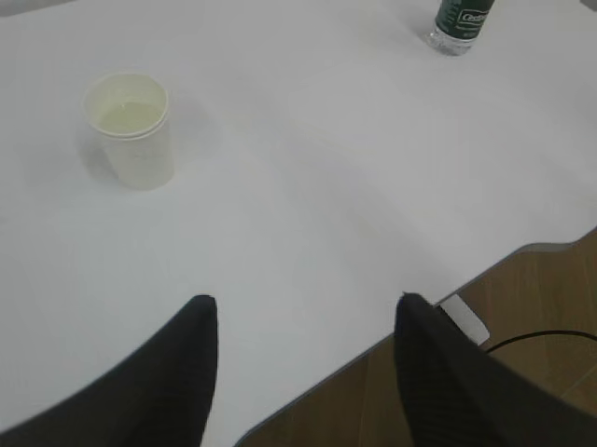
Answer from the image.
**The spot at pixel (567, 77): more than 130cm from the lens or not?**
no

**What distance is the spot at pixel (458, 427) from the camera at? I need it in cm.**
7.9cm from the camera.

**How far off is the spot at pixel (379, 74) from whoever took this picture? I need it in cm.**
Roughly 55.9cm.

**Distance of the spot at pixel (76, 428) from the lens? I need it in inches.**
Close to 2.7in.

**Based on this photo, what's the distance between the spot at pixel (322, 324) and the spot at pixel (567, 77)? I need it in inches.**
They're about 18.6in apart.

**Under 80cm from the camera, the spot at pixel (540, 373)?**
no

